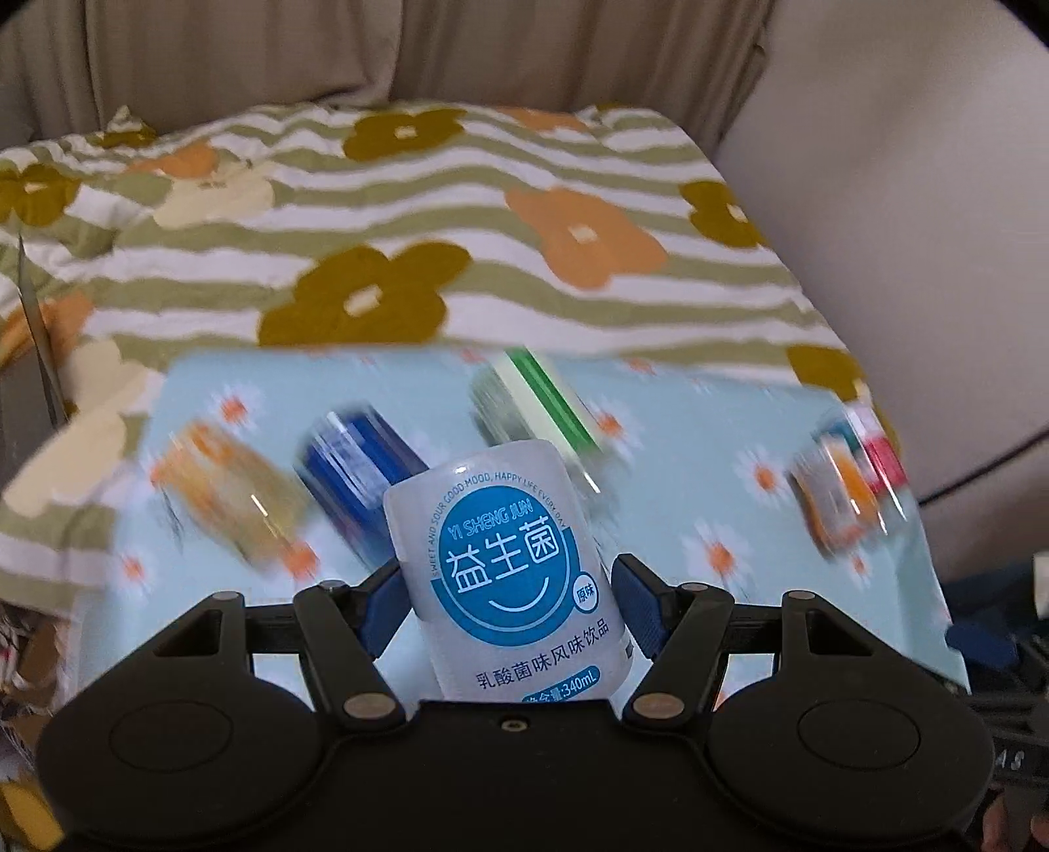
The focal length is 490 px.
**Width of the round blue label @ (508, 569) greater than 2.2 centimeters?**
yes

